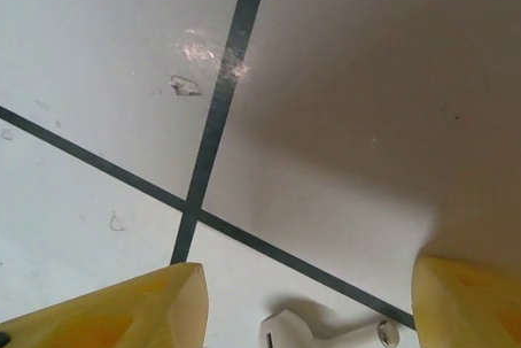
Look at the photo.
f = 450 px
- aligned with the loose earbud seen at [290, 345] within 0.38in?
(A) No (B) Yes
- A
